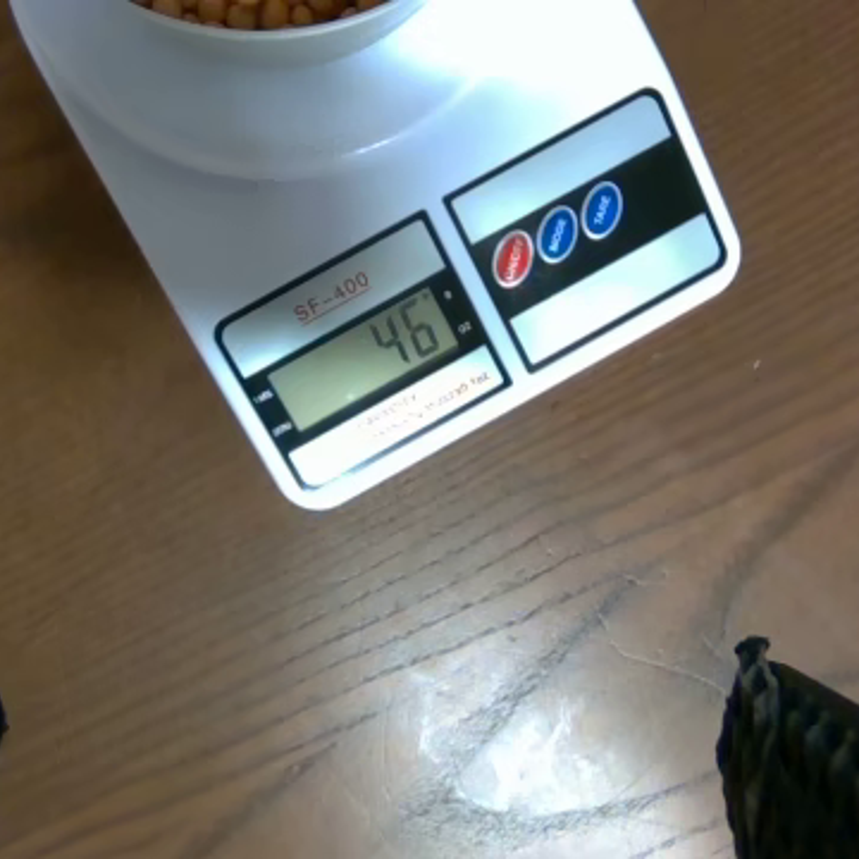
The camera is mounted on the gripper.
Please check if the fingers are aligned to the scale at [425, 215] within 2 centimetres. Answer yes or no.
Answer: No.
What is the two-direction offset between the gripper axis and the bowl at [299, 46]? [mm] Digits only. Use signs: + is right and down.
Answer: -15, -74
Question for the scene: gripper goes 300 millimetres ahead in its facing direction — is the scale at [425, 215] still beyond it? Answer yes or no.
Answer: No.
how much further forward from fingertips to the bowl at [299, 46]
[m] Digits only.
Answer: 0.123
